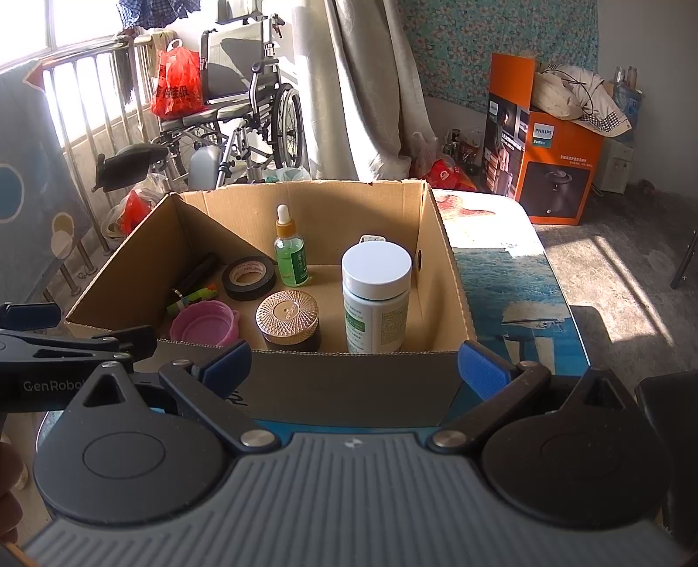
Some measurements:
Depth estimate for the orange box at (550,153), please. 1.134m
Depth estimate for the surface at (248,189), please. 0.354m
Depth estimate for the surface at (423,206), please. 0.347m
